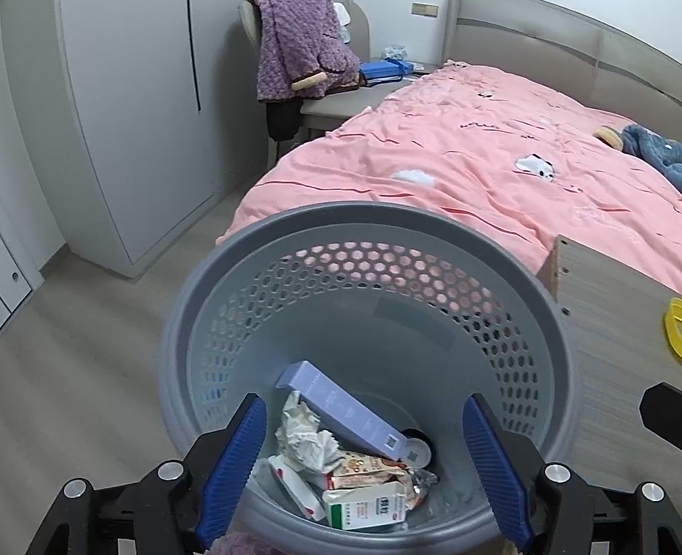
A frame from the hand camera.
### Is it the case that the surface at [574, 248] is closer to the camera than the surface at [547, 104]? (Y/N)
Y

### what is distance of the grey perforated basket seen at [363, 284] to the camera
(Unit: millimetres) A rough figure will do.
339 millimetres

### Next, the distance between the surface at [547, 104] and the grey perforated basket seen at [363, 284]. (Unit: millimetres) A rough figure will do.
1468 millimetres

### Depth estimate for the surface at [485, 57], please. (Unit: millimetres) A rough figure will do.
1673 millimetres

### What distance separates the surface at [293, 262] from the lilac box seen at [340, 410] in millimetres? A rough figure will do.
152 millimetres

### Which one is farther, camera-wise: the surface at [293, 262] or the surface at [311, 357]?
the surface at [311, 357]

### How far is the surface at [574, 248] away from the surface at [485, 57] in millimetres? A rough figure will do.
1982 millimetres

